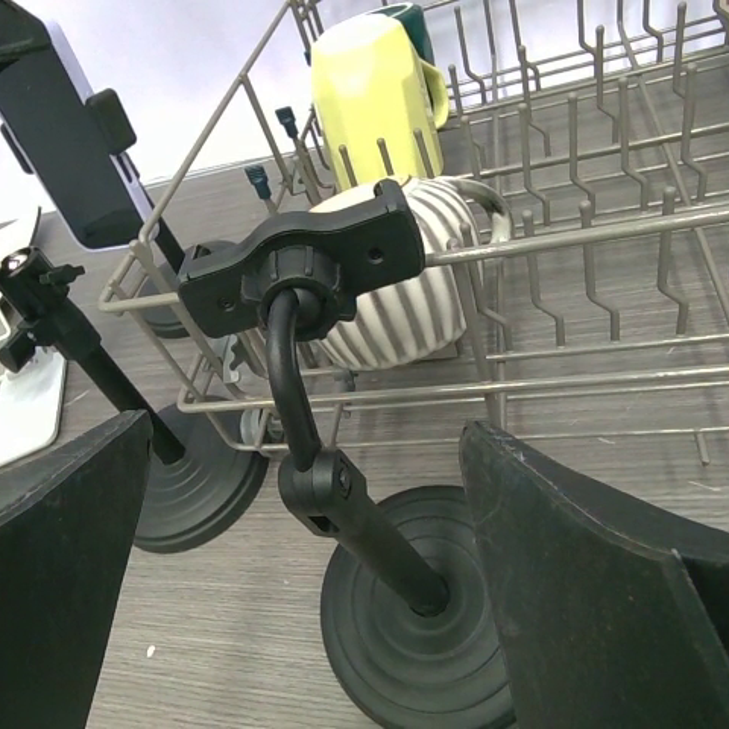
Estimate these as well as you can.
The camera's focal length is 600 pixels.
Determine the left-right offset of the black clamp stand @ 407,623 from the fingertips. Reply in plain English.
It's 4.4 centimeters right.
